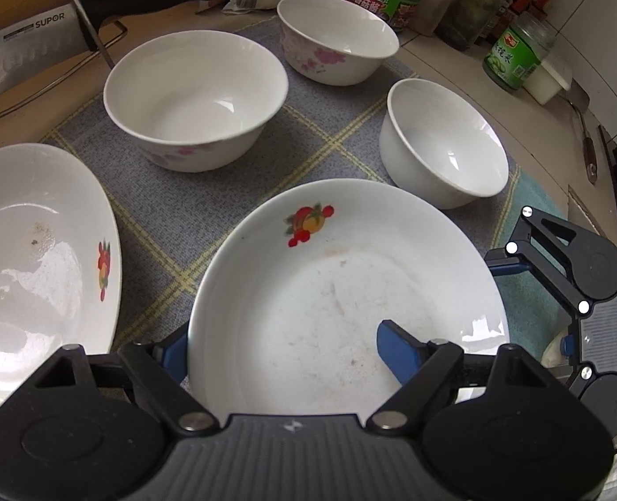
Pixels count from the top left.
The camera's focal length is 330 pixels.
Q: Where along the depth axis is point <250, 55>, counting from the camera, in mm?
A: About 195 mm.
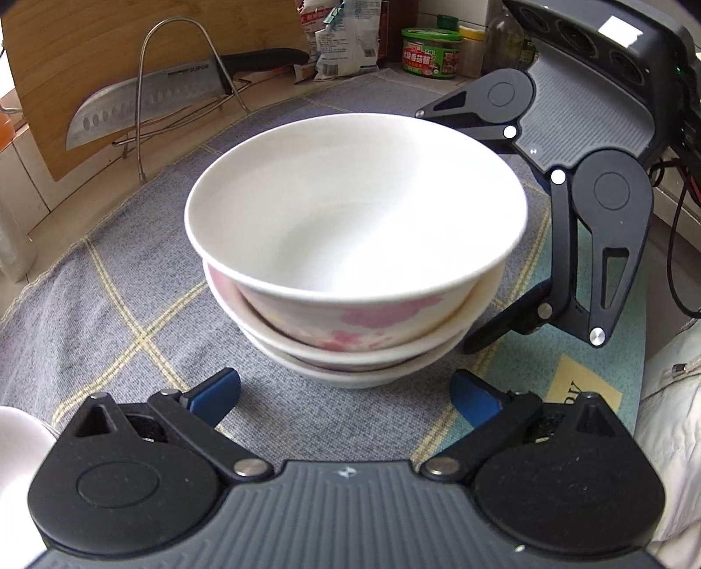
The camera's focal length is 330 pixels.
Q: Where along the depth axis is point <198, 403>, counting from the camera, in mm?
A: About 100 mm.
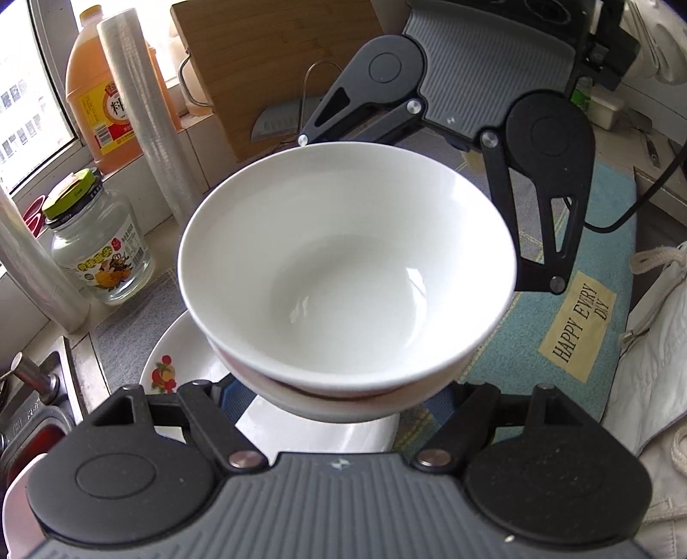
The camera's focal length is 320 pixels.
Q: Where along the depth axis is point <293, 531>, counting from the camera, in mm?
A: About 41 mm.
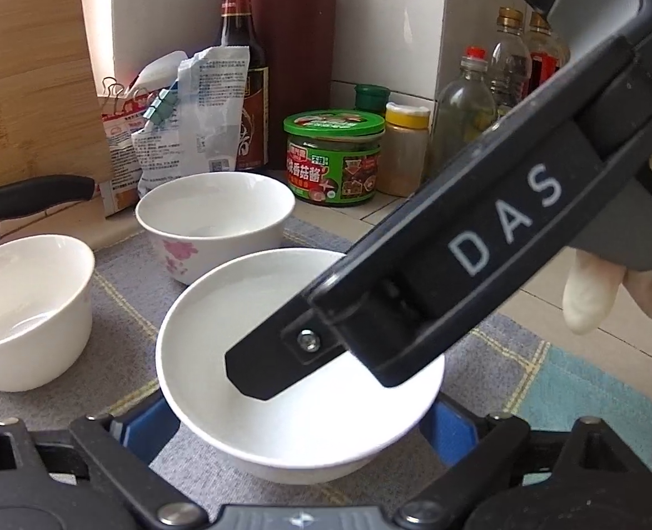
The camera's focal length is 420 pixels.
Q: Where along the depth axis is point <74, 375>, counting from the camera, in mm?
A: About 203 mm.
